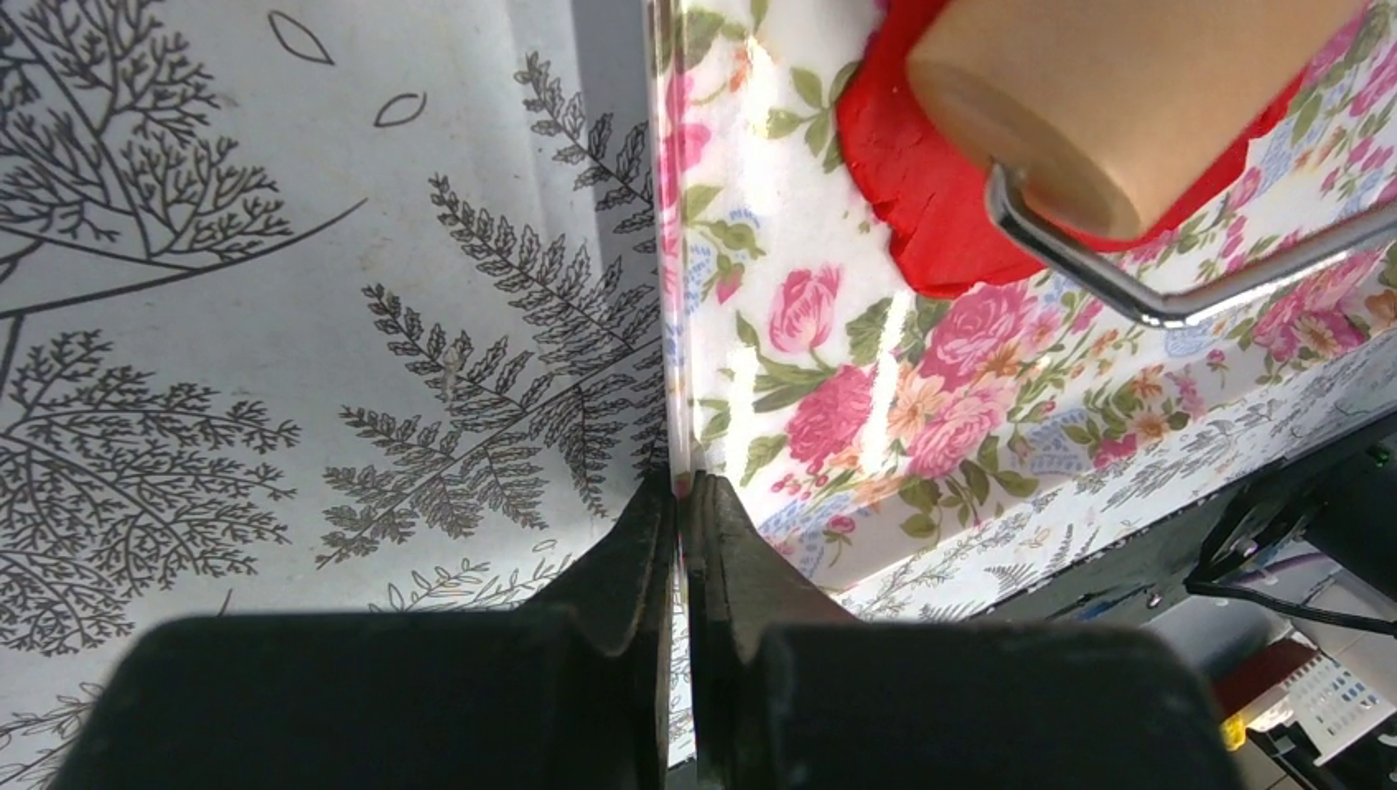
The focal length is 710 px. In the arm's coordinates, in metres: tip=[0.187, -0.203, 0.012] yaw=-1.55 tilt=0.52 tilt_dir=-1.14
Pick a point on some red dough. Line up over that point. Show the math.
Red dough: at (918, 181)
Where the gripper would land: (681, 477)
Error right in the image ≈ 0.046 m
Error up in the image ≈ 0.059 m
Image right, in the arm's axes = (cos(yaw), sin(yaw)) = (cos(-1.55), sin(-1.55)) = (0.021, -1.000)
Image up, in the arm's axes = (-sin(yaw), cos(yaw)) = (1.000, 0.021)
Move = error right * image right + error up * image up = 0.046 * (0.021, -1.000) + 0.059 * (1.000, 0.021) = (0.060, -0.045) m
Target = tip + move = (0.187, -0.203) + (0.060, -0.045) = (0.247, -0.248) m
Distance to move = sqrt(0.060^2 + (-0.045)^2) = 0.075 m
Lined up before the move (within 0.02 m)? 0.075 >= 0.02, so no
